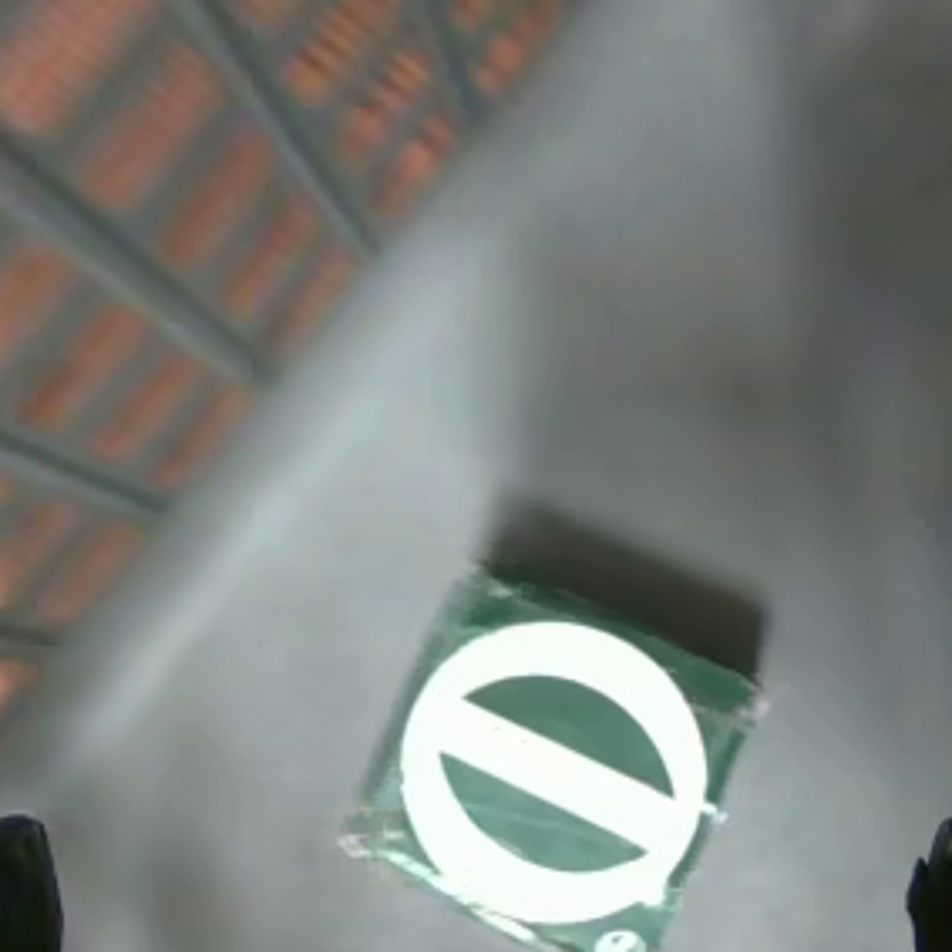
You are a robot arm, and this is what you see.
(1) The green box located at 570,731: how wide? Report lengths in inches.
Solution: ~2.4 inches.
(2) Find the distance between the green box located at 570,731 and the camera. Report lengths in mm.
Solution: ~207 millimeters.
